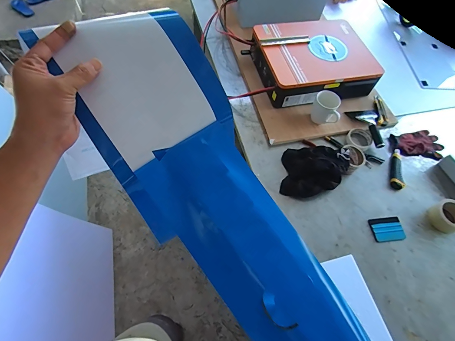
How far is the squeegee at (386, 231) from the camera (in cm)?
83.9
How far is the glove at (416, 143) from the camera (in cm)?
100.4
